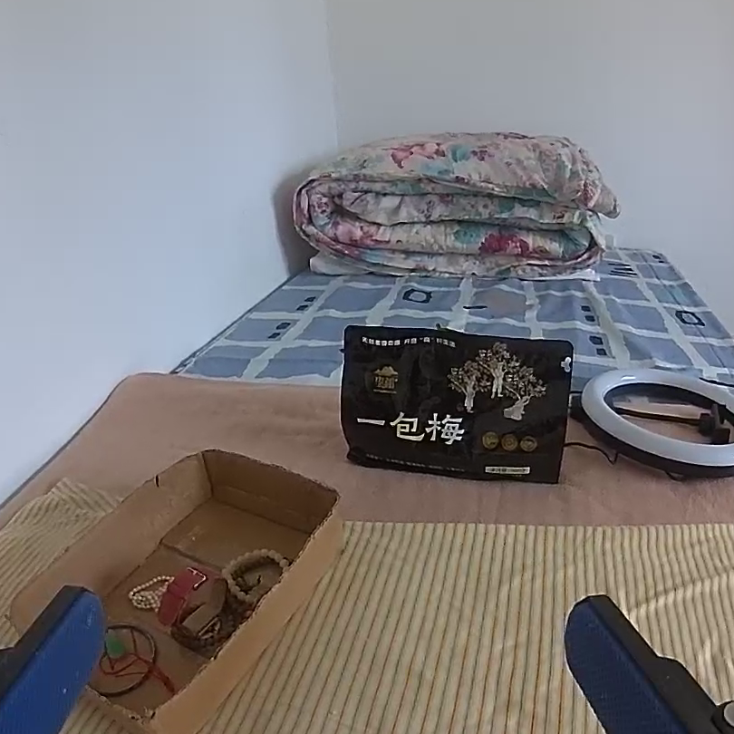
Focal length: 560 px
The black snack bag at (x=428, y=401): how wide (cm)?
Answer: Approximately 14.7 centimetres
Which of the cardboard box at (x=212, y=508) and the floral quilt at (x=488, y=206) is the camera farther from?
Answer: The floral quilt
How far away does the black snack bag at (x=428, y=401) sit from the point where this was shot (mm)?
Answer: Approximately 561 millimetres
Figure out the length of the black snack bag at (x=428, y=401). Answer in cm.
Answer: Approximately 23.3 centimetres
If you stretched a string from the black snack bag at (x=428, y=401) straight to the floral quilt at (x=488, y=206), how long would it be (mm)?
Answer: Approximately 788 millimetres
